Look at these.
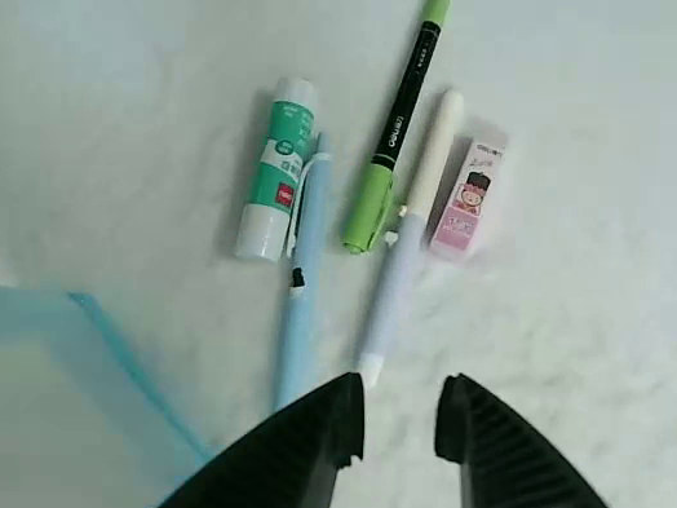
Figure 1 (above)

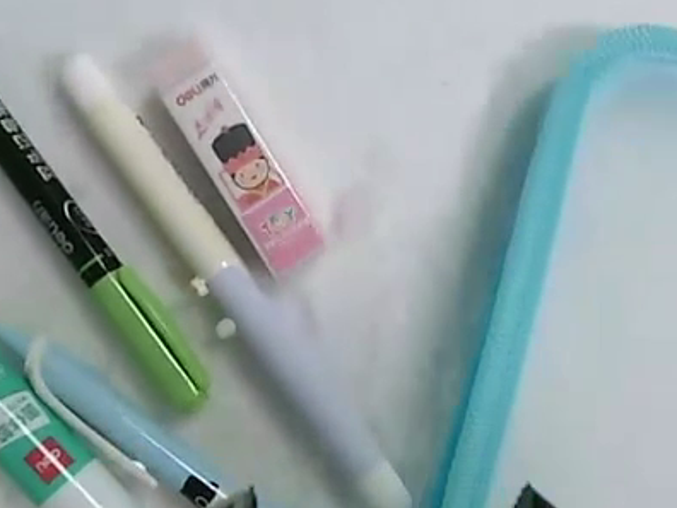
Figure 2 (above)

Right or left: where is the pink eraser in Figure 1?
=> Right.
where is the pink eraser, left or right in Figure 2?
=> Left.
